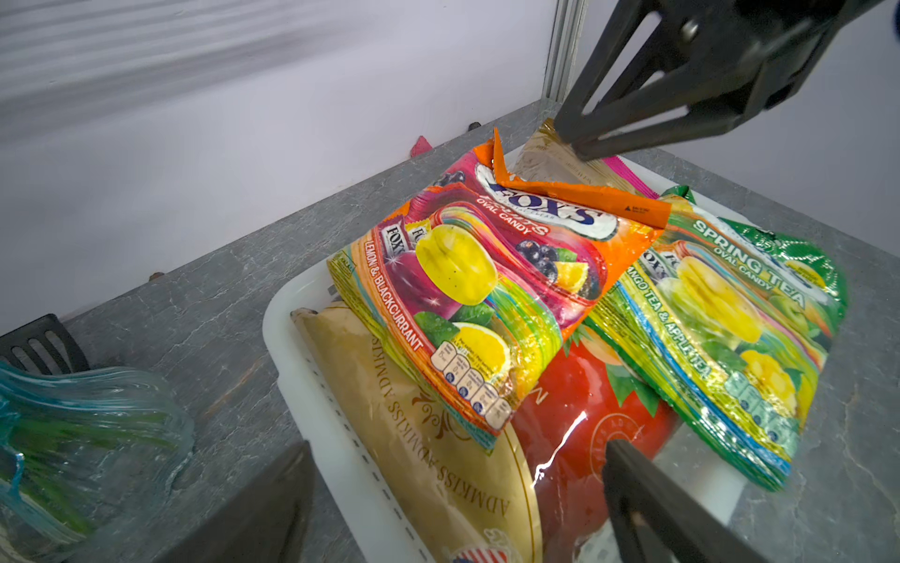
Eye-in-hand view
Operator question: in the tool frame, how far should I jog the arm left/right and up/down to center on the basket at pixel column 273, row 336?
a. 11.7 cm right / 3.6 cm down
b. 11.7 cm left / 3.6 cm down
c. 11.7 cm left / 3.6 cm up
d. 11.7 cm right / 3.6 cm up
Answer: b
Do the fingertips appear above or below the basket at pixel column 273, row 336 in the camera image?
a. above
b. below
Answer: b
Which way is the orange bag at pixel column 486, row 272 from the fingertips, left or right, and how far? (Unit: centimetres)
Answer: 1.7 cm right.
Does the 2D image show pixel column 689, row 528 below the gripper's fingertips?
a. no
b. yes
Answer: b
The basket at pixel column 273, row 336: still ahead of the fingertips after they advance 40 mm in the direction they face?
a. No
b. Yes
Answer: b
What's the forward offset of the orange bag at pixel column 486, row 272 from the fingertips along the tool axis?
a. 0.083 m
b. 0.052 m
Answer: a
